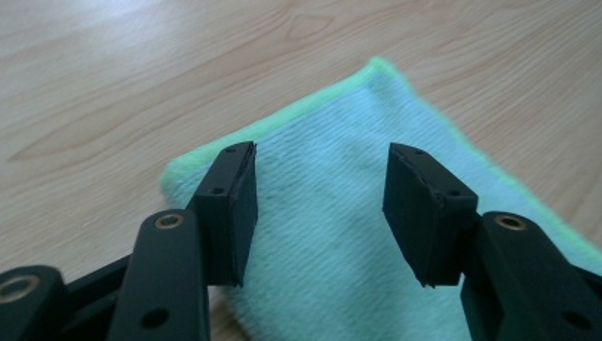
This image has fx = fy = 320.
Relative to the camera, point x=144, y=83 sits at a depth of 13.8 cm.
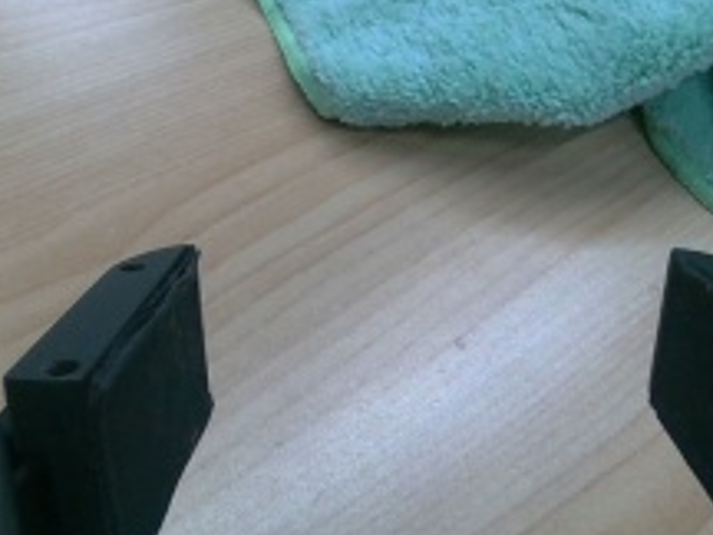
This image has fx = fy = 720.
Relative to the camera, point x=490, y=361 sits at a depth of 16.9 cm.
